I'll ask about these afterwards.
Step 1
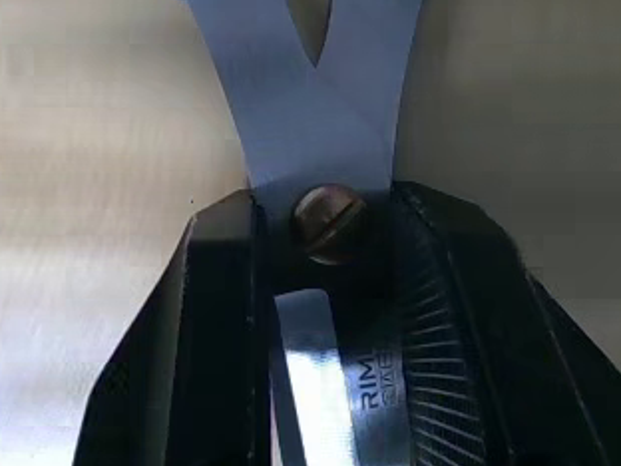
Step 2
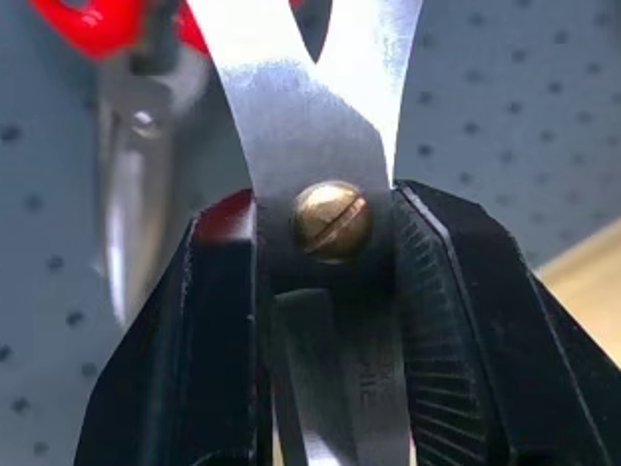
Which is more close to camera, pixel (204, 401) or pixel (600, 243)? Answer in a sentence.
In this photo, of pixel (204, 401) and pixel (600, 243), the one closer to the camera is pixel (204, 401).
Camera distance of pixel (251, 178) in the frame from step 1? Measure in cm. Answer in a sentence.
From where the picture was taken, pixel (251, 178) in the frame from step 1 is about 9.8 cm away.
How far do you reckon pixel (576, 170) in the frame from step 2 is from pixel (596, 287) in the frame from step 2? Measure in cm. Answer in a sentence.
The distance of pixel (576, 170) in the frame from step 2 from pixel (596, 287) in the frame from step 2 is about 6.0 cm.
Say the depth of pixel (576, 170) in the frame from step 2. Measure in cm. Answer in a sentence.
Pixel (576, 170) in the frame from step 2 appears at a camera distance of 37.7 cm.
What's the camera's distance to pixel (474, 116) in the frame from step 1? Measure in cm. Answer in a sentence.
Along the camera's viewing axis, pixel (474, 116) in the frame from step 1 is 10.2 cm out.
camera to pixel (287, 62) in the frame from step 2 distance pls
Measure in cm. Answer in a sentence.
The estimated depth of pixel (287, 62) in the frame from step 2 from the camera is 8.8 cm.
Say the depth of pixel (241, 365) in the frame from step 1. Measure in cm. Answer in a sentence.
The distance between the lens and pixel (241, 365) in the frame from step 1 is 6.8 cm.
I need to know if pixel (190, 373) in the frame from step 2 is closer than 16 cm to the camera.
yes
